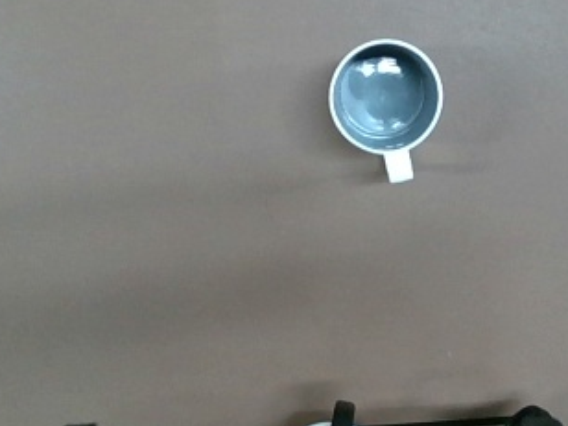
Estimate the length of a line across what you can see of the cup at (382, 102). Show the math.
True size ≈ 8.9 cm
Edges: (362, 148), (409, 45)
Apparent size = √((409 - 362)² + (148 - 45)²) = 113 px
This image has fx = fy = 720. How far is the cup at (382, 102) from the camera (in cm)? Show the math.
Depth = focal length · true size / apparent size = 720 · 8.9 / 113 = 56.7 cm
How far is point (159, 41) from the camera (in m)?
0.607
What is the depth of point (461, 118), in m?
0.613
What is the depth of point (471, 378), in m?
0.645
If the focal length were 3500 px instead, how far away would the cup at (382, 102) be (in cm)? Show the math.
Depth = focal length · true size / apparent size = 3500 · 8.9 / 113 = 275.7 cm
